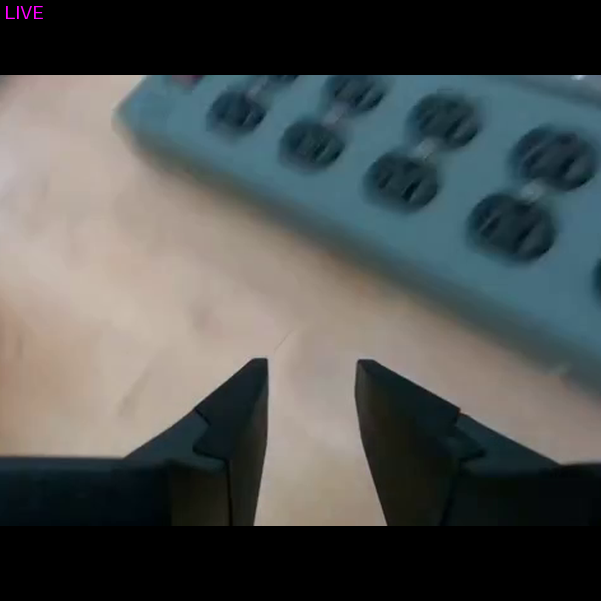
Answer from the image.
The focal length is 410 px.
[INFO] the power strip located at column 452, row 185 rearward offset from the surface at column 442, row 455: 11.5 cm
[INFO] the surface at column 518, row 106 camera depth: 18.5 cm
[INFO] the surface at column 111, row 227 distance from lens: 25.5 cm
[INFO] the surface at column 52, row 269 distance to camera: 25.1 cm
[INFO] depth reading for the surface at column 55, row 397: 21.8 cm
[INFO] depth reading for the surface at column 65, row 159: 28.4 cm
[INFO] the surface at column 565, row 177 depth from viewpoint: 17.0 cm
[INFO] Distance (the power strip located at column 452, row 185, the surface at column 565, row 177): 4.2 cm
